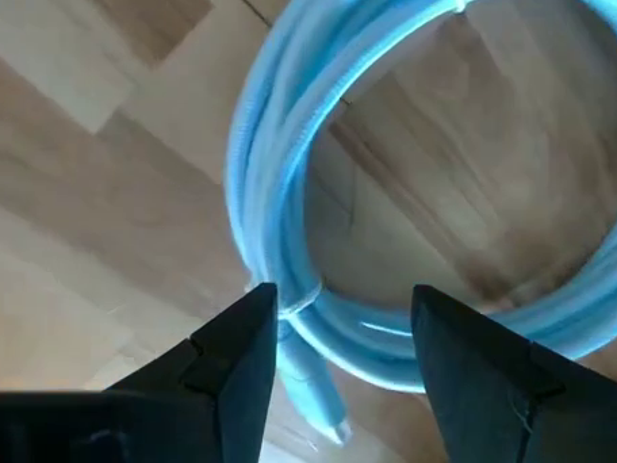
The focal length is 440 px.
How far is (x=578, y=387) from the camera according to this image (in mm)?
60

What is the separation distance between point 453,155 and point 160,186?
8.4 centimetres

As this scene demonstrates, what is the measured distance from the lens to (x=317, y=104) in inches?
4.02

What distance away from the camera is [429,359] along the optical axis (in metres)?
0.093

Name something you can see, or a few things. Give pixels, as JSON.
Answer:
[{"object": "light blue coiled USB cable", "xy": [468, 192]}]

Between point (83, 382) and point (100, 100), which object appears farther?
point (83, 382)

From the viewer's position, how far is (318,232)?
0.438ft

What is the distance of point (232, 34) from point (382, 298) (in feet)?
0.303

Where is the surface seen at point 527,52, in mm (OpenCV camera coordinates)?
(58, -48, 116)

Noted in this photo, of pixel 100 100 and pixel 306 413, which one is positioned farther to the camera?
pixel 306 413

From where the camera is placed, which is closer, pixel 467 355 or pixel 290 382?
pixel 467 355

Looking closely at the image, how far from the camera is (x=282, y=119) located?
106 mm

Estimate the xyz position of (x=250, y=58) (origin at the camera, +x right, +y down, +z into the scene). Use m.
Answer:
(-0.014, -0.043, 0.110)

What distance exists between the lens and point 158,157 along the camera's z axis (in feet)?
0.389

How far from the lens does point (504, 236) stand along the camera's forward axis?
0.141m

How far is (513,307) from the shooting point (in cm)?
15.6

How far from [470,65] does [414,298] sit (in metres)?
0.064
